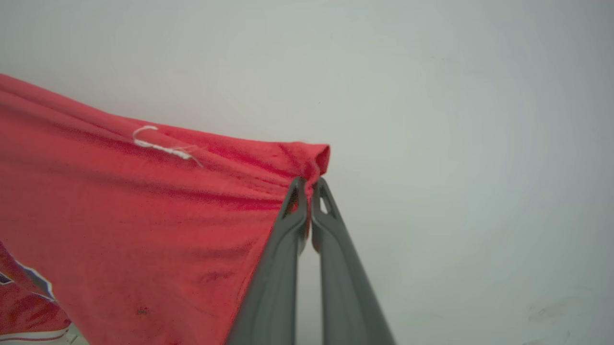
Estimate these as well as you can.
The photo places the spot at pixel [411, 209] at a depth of 29.1cm.
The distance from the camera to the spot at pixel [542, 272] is 32.5cm.
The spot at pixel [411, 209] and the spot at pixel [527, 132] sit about 15.6cm from each other.
